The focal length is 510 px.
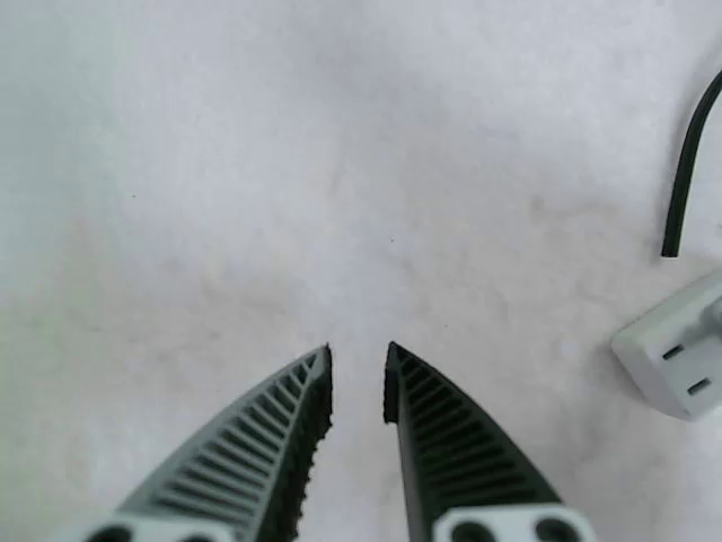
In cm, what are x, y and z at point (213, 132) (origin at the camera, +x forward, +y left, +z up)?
(18.1, 5.2, 4.9)

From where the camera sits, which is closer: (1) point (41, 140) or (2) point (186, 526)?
(2) point (186, 526)

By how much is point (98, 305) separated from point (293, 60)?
111 mm

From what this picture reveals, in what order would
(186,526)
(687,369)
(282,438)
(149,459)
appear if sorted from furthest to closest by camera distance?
(149,459) → (687,369) → (282,438) → (186,526)

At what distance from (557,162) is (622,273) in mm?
43

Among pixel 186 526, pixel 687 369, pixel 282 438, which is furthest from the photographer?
pixel 687 369

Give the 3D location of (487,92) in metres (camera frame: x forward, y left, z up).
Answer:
(0.175, -0.043, 0.061)

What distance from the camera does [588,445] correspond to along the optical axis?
0.168 meters

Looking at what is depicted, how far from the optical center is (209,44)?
0.600 ft

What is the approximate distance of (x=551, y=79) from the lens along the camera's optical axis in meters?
0.173

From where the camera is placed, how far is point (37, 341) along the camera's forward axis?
18.4cm

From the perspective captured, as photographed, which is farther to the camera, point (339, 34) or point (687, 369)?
point (339, 34)

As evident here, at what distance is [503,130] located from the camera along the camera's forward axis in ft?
0.570

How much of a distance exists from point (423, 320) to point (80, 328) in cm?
12.2

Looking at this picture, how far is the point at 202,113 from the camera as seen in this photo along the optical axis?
0.597 feet

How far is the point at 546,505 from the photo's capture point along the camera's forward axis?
0.081m

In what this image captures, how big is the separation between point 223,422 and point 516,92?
0.142 meters

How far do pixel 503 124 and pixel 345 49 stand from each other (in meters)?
0.061

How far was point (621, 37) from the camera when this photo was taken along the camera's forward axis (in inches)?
6.77

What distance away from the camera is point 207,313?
179 millimetres

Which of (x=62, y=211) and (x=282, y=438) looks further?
(x=62, y=211)

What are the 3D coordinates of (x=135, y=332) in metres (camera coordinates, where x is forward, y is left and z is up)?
(0.181, 0.080, -0.022)

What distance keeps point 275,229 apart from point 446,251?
0.060m
